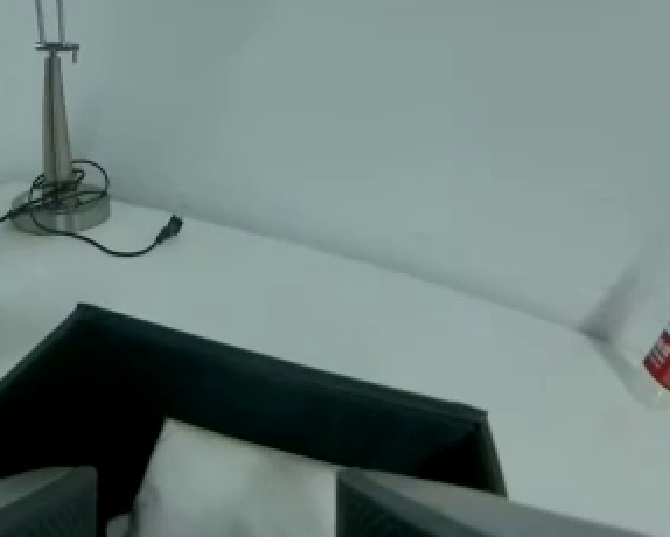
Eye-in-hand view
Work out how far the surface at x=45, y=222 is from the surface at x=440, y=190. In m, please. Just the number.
0.511

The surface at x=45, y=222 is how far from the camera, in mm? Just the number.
353

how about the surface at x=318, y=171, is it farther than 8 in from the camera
Yes

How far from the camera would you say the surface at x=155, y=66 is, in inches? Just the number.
17.3

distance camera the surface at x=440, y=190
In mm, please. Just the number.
463

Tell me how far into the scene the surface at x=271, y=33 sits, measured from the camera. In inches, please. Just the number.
16.3

